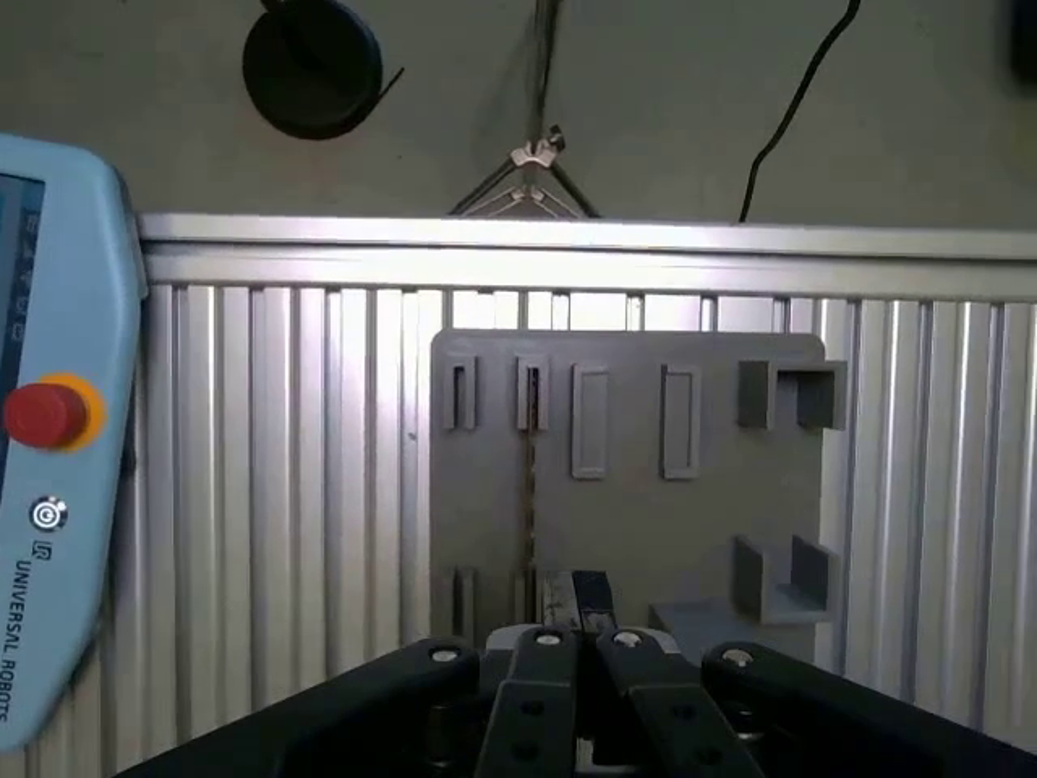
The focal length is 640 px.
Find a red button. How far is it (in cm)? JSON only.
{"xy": [44, 414], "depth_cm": 28.0}
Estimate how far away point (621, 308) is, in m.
0.337
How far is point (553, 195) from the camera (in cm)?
106.0
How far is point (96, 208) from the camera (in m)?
0.294
